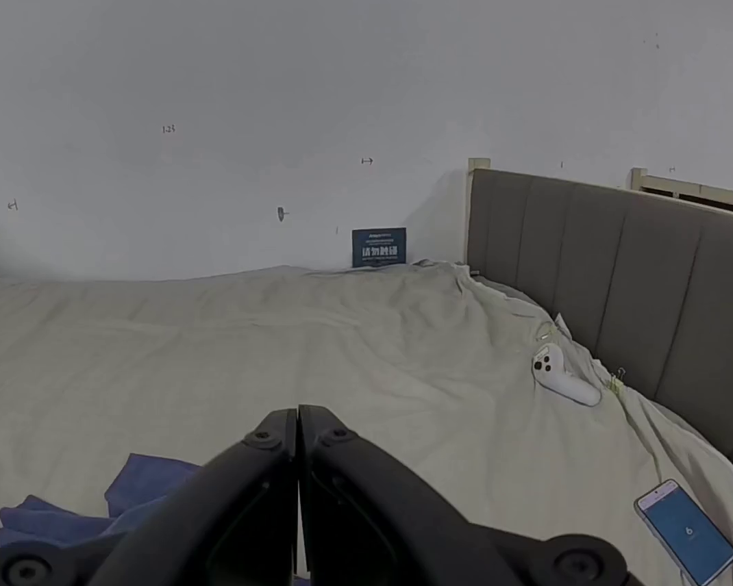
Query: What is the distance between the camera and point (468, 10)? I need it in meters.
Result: 1.034 m
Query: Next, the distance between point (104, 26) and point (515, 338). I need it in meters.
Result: 1.412 m
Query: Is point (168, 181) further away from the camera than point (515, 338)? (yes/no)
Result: Yes
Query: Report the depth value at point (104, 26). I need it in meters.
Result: 0.812 m
